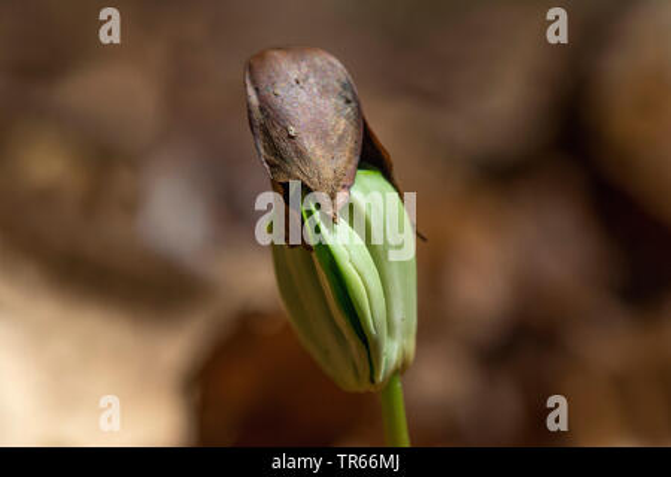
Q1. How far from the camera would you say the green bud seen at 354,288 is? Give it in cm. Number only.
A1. 9.5

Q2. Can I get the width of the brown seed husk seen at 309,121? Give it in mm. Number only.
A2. 10

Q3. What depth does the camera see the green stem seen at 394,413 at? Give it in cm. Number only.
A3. 10.4

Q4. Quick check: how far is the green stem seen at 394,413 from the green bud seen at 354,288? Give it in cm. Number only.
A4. 1.5

